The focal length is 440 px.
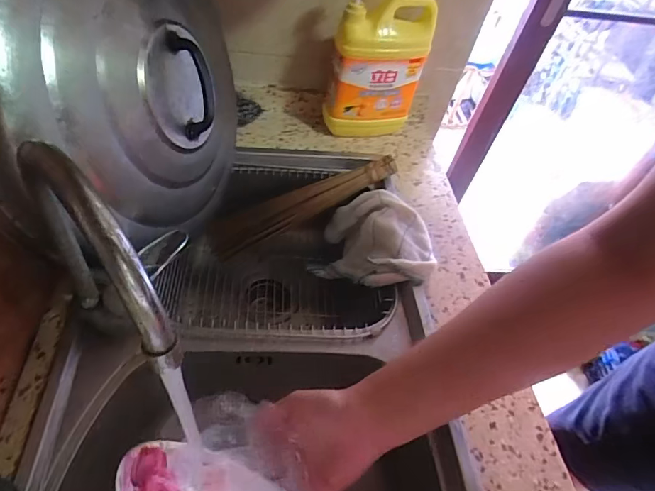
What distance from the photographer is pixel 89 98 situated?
0.373 metres

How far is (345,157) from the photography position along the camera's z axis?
0.751 meters

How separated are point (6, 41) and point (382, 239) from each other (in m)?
0.480

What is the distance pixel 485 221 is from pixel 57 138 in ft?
7.544

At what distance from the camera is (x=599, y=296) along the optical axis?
0.400 m

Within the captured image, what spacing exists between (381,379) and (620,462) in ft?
1.534

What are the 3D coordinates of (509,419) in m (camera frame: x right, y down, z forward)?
(0.193, 0.187, 0.493)

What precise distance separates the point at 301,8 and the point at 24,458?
0.702m

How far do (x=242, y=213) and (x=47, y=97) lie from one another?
1.268 feet

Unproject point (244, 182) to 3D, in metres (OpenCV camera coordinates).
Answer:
(-0.138, -0.104, 0.715)

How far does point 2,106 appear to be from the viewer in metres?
0.326

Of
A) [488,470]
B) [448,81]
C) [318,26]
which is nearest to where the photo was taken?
[488,470]

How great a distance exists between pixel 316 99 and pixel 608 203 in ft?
3.685

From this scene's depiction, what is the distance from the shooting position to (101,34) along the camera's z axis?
1.225 ft

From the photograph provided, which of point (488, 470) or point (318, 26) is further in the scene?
point (318, 26)

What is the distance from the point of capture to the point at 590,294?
0.401 metres

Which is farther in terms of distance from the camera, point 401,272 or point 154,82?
point 401,272

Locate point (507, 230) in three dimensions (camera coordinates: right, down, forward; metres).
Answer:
(0.930, -0.081, 2.408)

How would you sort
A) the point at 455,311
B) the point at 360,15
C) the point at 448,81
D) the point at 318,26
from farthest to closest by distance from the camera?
1. the point at 448,81
2. the point at 318,26
3. the point at 360,15
4. the point at 455,311

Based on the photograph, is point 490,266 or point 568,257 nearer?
point 568,257

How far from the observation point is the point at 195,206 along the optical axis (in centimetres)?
53.9

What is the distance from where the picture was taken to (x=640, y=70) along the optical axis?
2.288 meters

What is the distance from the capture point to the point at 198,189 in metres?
0.536
